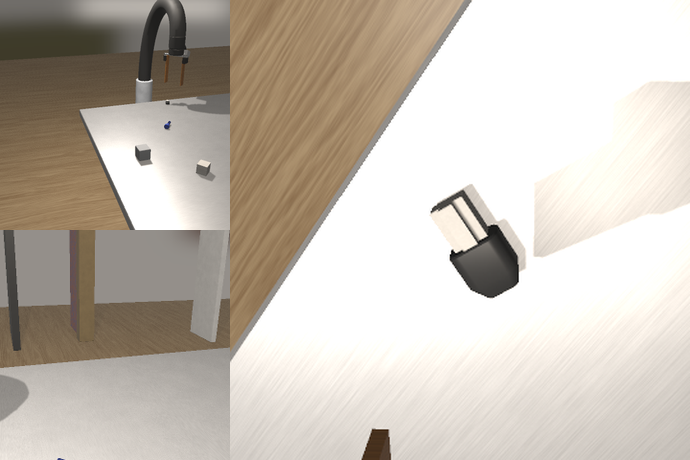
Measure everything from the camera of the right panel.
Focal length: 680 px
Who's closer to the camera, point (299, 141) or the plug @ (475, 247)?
It's the plug @ (475, 247).
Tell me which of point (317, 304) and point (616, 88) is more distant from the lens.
Point (317, 304).
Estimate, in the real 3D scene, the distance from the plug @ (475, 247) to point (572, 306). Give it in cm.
About 4.3 cm.
